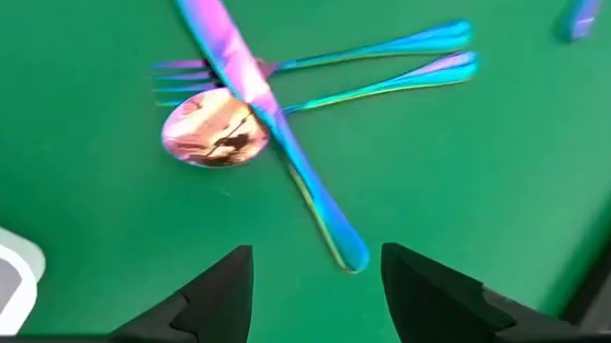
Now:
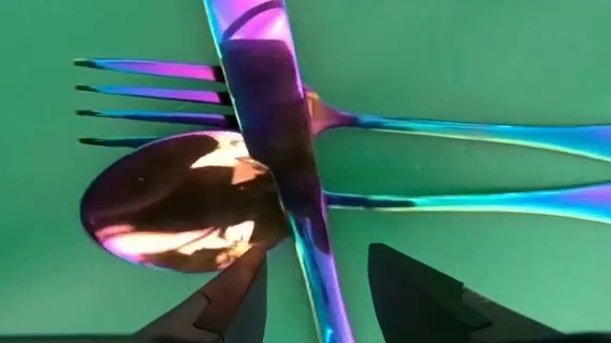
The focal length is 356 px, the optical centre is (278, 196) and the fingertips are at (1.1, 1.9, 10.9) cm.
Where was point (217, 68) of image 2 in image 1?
[204, 59]
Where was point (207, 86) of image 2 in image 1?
[202, 69]
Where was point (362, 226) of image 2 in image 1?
[306, 121]
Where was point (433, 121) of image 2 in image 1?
[323, 55]
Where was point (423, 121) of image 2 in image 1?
[318, 56]
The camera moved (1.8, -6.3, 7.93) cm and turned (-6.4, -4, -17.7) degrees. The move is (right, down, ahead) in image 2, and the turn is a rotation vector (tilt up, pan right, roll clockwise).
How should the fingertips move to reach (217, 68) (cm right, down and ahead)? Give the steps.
Match in image 1: (204, 59)
Lens distortion: small
With the camera's turn undone = (204, 59) rotated by (6.4, 4, 17.7) degrees = (279, 0)
Disparity in y = 0 − 68 = -68 px
Pixels from centre = 0 − 196 = -196 px
Depth = (focal length × move down − pixels from centre × move ahead) / disparity = (356 × (-6.3) − (-196) × 7.93) / (-68) = (-2242.8 − (-1554.28)) / (-68) = -688.52 / (-68) = 10.1 cm
Right of the camera = (x − centre x) × depth / focal length = (217 − 278) × 10.1 / 356 = -1.7 cm
Down from the camera = (y − centre y) × depth / focal length = (68 − 196) × 10.1 / 356 = -3.6 cm
From the fingertips = (right, down, depth) − fingertips = (-1.7, -3.6, 10.1) − (1.1, 1.9, 10.9) = (-2.8, -5.5, -0.8) cm
Is that point where the fingertips would close? no
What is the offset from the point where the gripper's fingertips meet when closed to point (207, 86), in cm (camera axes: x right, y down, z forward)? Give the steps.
Match in image 1: (202, 69)
Lens distortion: small
With the camera's turn undone = (202, 69) rotated by (6.4, 4, 17.7) degrees = (274, 10)
Disparity in y = 10 − 86 = -76 px
Pixels from centre = 10 − 196 = -186 px
Depth = (focal length × move down − pixels from centre × move ahead) / disparity = (356 × (-6.3) − (-186) × 7.93) / (-76) = (-2242.8 − (-1474.98)) / (-76) = -767.82 / (-76) = 10.1 cm
Right of the camera = (x − centre x) × depth / focal length = (207 − 278) × 10.1 / 356 = -2.0 cm
Down from the camera = (y − centre y) × depth / focal length = (86 − 196) × 10.1 / 356 = -3.1 cm
From the fingertips = (right, down, depth) − fingertips = (-2.0, -3.1, 10.1) − (1.1, 1.9, 10.9) = (-3.1, -5.0, -0.8) cm
Is that point where the fingertips would close? no
